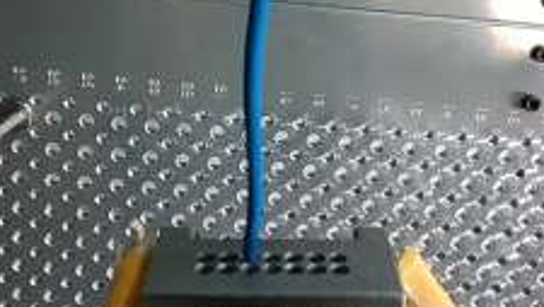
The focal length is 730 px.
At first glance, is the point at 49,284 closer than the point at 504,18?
No

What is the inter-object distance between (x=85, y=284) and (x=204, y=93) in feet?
0.492

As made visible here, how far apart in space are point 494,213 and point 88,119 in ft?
0.859

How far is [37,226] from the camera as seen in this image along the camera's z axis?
0.462m

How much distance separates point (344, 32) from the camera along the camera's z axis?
0.430 meters

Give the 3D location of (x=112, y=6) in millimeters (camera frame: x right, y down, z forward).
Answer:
(-93, -85, 423)

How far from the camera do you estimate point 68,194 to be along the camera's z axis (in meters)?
0.457

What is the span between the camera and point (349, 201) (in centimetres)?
46.0

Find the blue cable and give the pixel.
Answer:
(259, 102)

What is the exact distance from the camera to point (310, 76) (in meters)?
0.437

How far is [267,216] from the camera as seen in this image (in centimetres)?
47.3

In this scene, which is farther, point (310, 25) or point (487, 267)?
point (487, 267)

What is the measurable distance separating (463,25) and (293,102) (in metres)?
0.109

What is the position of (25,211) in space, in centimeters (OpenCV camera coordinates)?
(-15.6, 3.7, 45.7)

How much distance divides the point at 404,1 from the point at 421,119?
0.237 feet

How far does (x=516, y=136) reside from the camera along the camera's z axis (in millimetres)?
451

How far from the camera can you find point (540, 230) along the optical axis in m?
0.470

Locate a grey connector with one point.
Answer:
(272,279)
